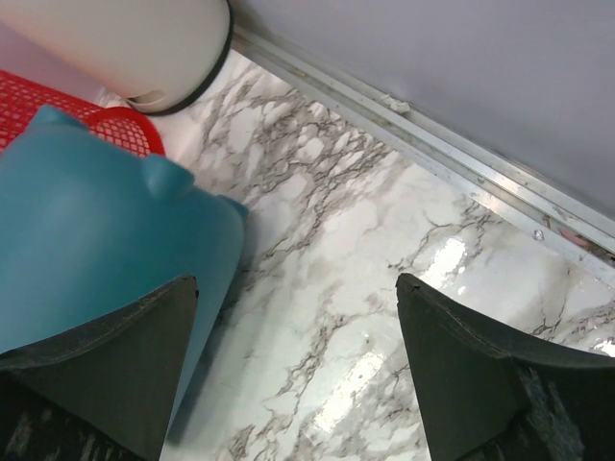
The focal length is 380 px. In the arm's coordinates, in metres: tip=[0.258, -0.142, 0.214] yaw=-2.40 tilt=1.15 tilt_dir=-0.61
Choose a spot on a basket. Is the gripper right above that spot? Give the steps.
Basket: at (122, 127)
Where the gripper would land: (404, 301)
Error right in the picture ≈ -0.331 m
Error up in the picture ≈ 0.225 m
Picture right, in the arm's axes = (cos(yaw), sin(yaw)) = (cos(-2.40), sin(-2.40)) = (-0.737, -0.675)
Picture up, in the arm's axes = (-sin(yaw), cos(yaw)) = (0.675, -0.737)
Move = error right × picture right + error up × picture up = -0.331 × (-0.737, -0.675) + 0.225 × (0.675, -0.737) = (0.396, 0.058) m
Goal = tip + move = (0.258, -0.142) + (0.396, 0.058) = (0.654, -0.084) m
Distance to move = √(0.396² + 0.058²) = 0.400 m
Lined up (within 0.02 m)? 0.400 ≥ 0.02, so no
